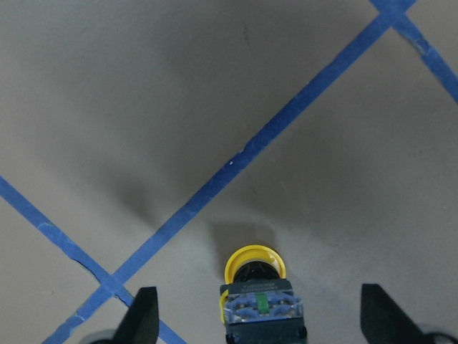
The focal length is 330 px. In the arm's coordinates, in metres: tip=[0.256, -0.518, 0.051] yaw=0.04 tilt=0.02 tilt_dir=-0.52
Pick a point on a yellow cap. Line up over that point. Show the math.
Yellow cap: pixel (248, 254)
Where the gripper would land: (256, 292)
Error right in the image: about -0.001 m
Error up in the image: about 0.001 m
Image right, in the arm's axes = (cos(yaw), sin(yaw)) = (cos(0.04), sin(0.04)) = (0.999, 0.040)
Image up, in the arm's axes = (-sin(yaw), cos(yaw)) = (-0.040, 0.999)
Move = error right * image right + error up * image up = -0.001 * (0.999, 0.040) + 0.001 * (-0.040, 0.999) = (-0.001, 0.001) m
Goal = tip + move = (0.256, -0.518) + (-0.001, 0.001) = (0.255, -0.517) m
Length of the move = sqrt((-0.001)^2 + 0.001^2) = 0.001 m
Lined up already (within 0.02 m)? 0.001 < 0.02, so yes
